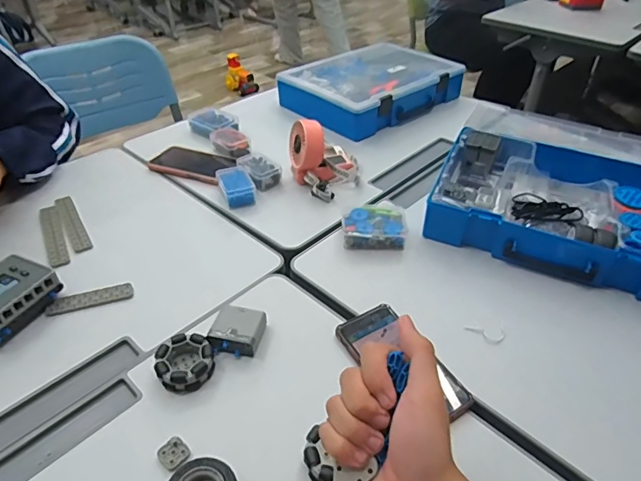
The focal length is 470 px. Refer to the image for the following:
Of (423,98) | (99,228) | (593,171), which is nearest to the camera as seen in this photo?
(99,228)

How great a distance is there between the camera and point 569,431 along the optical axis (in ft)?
1.598

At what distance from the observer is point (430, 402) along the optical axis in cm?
34.0

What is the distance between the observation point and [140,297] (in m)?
0.622

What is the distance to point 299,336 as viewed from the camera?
565mm

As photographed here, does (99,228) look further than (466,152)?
No

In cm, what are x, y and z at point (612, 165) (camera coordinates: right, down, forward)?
(49.1, -12.6, 78.0)

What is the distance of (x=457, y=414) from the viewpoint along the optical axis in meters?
0.496

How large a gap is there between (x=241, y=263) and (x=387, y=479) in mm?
398

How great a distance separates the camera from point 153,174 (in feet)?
2.751

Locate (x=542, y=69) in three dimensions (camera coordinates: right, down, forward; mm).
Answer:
(780, -601, 1631)

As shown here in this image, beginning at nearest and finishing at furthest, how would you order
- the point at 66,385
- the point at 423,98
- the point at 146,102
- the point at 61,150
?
1. the point at 66,385
2. the point at 61,150
3. the point at 423,98
4. the point at 146,102

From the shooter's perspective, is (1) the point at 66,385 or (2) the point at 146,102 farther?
(2) the point at 146,102

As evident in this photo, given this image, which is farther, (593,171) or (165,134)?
(165,134)

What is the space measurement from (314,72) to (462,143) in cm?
41.7

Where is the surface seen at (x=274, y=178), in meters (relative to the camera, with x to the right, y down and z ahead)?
(-0.077, -0.105, 0.799)

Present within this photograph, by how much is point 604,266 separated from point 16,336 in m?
0.733

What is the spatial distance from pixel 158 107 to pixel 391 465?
49.13 inches

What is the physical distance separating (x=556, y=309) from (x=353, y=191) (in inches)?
14.27

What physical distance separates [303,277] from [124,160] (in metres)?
0.458

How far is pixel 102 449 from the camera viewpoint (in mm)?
461

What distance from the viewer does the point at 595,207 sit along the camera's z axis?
2.496 feet

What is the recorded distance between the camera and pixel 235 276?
659 mm
